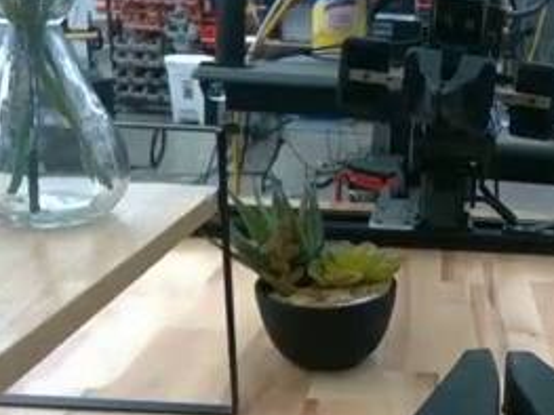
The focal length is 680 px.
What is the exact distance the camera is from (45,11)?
357mm

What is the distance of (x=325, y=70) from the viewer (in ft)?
3.996

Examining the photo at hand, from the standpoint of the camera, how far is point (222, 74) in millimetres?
1242

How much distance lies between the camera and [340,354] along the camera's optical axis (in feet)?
1.703

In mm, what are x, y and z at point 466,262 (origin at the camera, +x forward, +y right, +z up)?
(720, 205, -59)

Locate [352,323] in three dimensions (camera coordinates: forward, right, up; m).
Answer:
(0.508, 0.057, -0.086)

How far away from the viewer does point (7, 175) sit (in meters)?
0.349

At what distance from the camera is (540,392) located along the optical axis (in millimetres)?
81

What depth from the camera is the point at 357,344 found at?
517 mm

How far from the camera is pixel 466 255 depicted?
741 mm

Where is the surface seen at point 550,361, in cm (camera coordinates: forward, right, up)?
(50.8, 21.6, -12.2)

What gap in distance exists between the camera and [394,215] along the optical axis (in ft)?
2.669
